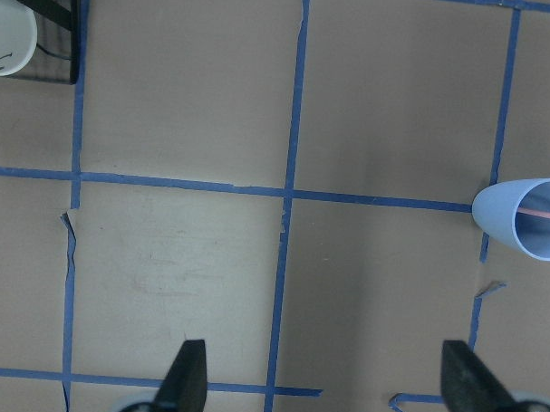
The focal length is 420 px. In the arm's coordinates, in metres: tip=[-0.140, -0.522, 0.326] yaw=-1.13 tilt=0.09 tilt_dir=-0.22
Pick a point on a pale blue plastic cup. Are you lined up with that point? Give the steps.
Pale blue plastic cup: at (546, 239)
Where the gripper would land: (286, 240)
Gap right in the image: about 0.268 m
Gap up in the image: about 0.001 m
Image right, in the arm's axes = (cos(yaw), sin(yaw)) = (cos(-1.13), sin(-1.13)) = (0.427, -0.904)
Image up, in the arm's axes = (-sin(yaw), cos(yaw)) = (0.904, 0.427)
Move = gap right * image right + gap up * image up = 0.268 * (0.427, -0.904) + 0.001 * (0.904, 0.427) = (0.115, -0.242) m
Target = tip + move = (-0.140, -0.522) + (0.115, -0.242) = (-0.025, -0.764) m
Length of the move = sqrt(0.115^2 + (-0.242)^2) = 0.268 m
Lined up (within 0.02 m)? 0.268 >= 0.02, so no
